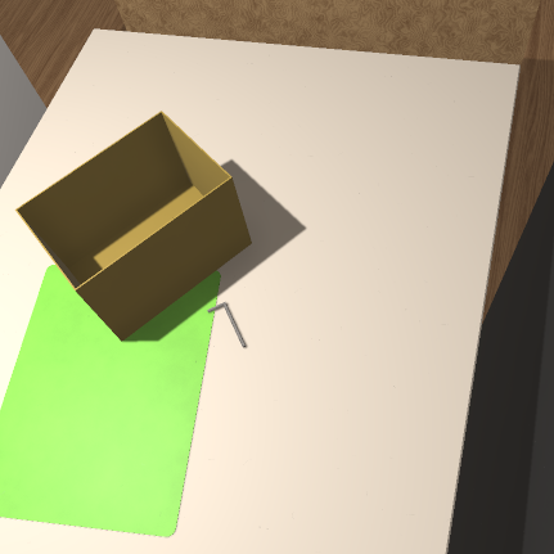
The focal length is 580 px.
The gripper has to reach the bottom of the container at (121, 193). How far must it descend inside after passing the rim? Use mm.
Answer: 132
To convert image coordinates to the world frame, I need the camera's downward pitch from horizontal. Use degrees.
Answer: 59
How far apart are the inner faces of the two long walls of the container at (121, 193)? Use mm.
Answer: 139
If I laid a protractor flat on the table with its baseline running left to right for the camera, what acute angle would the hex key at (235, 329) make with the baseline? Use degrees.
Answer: 66
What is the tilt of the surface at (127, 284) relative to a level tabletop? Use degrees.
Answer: 90
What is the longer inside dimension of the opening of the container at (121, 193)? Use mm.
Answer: 203
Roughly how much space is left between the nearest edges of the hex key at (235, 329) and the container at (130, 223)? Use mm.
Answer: 39
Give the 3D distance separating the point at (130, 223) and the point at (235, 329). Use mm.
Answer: 227
